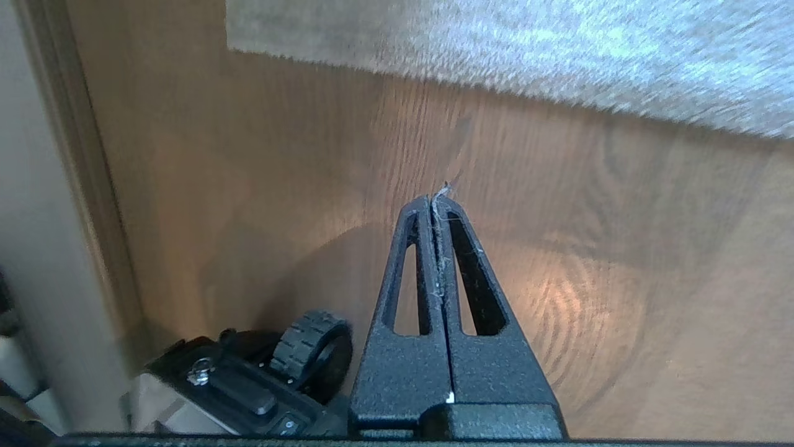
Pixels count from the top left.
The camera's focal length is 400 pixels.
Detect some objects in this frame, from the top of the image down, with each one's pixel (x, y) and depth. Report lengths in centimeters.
- gray rug: [729, 64]; 30.7 cm
- black wheeled device: [246, 383]; 46.9 cm

